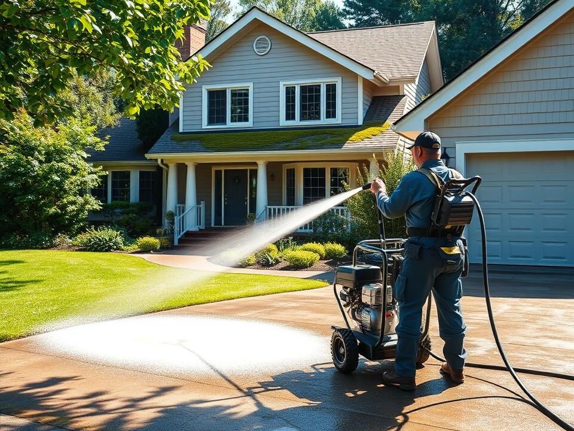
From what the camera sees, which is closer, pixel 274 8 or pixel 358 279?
pixel 358 279

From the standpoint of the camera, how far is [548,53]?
42.8 feet

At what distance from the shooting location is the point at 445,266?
4805 mm

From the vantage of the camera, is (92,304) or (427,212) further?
(92,304)

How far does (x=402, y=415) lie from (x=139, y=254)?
15069 millimetres

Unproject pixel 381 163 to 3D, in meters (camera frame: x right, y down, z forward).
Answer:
(3.08, -1.68, 19.81)

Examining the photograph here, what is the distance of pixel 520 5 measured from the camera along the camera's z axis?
128ft

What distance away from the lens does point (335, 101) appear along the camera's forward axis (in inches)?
814

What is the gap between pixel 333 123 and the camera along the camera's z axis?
67.6 ft

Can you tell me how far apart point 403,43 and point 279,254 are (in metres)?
11.2

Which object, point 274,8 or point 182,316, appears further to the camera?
point 274,8

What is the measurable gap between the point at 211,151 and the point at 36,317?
13.1m

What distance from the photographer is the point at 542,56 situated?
13.1m

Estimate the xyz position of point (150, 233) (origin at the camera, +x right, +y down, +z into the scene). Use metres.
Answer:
(-5.08, 0.68, 22.75)

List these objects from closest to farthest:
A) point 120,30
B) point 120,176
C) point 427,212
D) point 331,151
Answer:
point 427,212 < point 120,30 < point 331,151 < point 120,176

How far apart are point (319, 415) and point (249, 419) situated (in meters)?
0.51

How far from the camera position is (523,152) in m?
13.2

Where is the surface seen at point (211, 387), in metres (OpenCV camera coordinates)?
(-0.63, 1.44, 5.11)

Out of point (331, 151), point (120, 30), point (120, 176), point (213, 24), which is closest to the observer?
point (120, 30)

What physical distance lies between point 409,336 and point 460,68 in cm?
3568

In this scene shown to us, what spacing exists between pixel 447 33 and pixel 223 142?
24610 millimetres

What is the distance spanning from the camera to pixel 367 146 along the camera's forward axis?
18.9 metres

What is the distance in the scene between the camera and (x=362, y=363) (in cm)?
582
